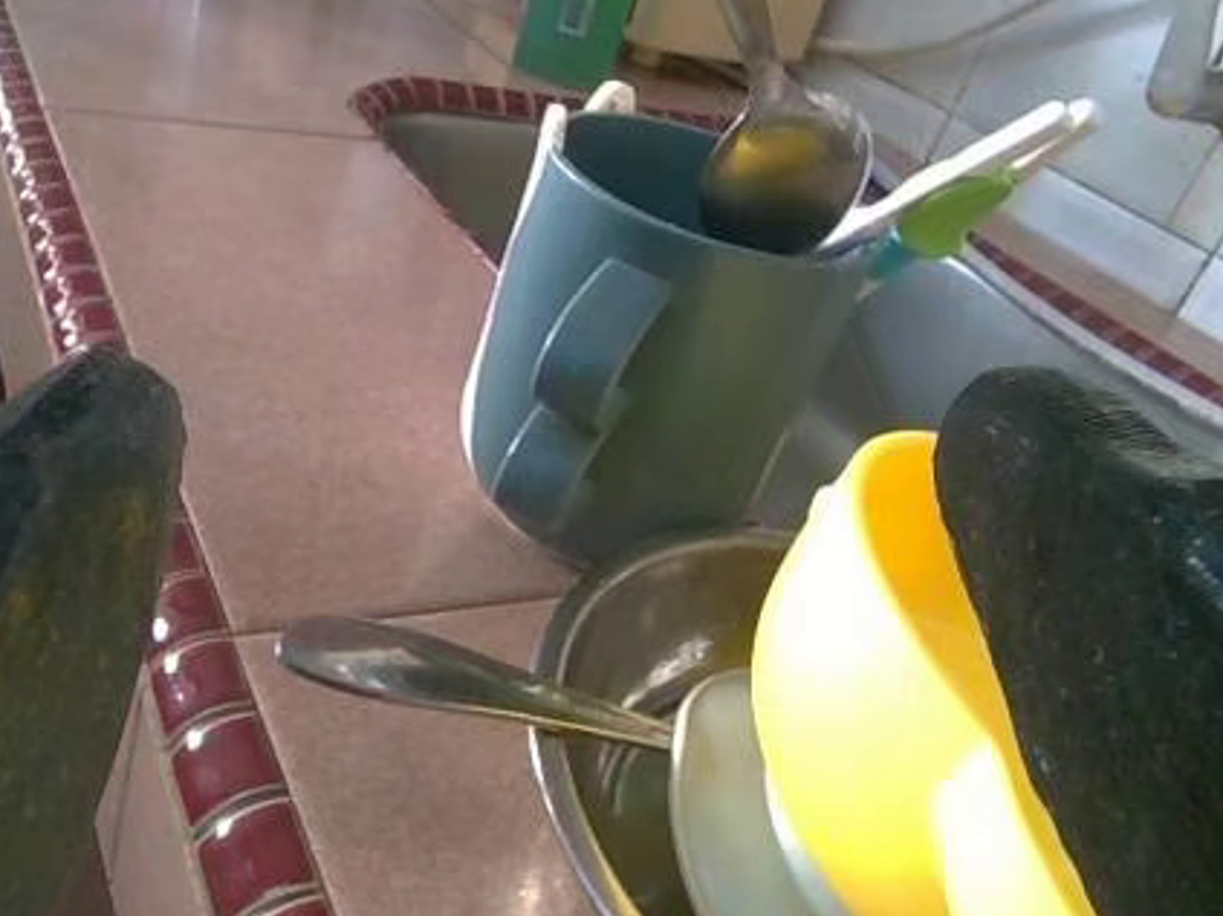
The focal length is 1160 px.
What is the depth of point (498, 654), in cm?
25.8
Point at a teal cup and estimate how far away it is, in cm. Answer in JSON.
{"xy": [646, 365], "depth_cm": 24.8}
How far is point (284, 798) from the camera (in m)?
0.211
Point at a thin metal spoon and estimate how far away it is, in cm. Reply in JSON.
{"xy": [351, 654], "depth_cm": 18.8}
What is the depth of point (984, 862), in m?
0.141
